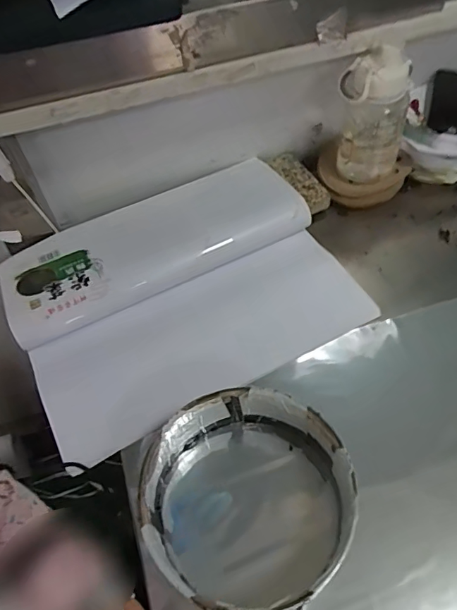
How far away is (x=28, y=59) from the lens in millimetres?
542

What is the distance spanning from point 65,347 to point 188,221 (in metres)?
0.25

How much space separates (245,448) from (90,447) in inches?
8.04

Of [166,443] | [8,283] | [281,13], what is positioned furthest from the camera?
[8,283]

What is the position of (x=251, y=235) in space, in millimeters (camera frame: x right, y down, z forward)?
(34, -102, 713)

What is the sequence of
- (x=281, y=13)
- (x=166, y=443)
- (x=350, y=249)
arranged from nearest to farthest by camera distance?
(x=166, y=443)
(x=281, y=13)
(x=350, y=249)

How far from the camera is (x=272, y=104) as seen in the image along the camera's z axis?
2.268 ft

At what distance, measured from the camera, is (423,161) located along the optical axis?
781mm

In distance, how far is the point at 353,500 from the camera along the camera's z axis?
444 mm

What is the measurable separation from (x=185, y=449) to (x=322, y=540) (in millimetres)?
191

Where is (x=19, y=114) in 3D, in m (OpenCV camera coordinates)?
(-0.252, -0.229, 0.580)

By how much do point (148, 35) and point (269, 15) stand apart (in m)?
0.15

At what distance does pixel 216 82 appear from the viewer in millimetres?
633

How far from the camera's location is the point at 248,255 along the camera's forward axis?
721mm

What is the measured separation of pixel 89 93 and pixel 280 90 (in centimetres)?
25.8

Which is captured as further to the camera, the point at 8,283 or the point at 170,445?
the point at 8,283

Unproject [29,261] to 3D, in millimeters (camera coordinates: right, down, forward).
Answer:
(-290, -63, 696)

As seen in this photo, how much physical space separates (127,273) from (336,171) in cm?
39.1

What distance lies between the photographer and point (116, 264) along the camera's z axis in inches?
26.64

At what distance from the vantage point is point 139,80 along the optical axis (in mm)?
599

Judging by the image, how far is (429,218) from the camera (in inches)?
30.32

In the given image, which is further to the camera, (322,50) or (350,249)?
(350,249)

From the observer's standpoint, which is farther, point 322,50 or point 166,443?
point 322,50
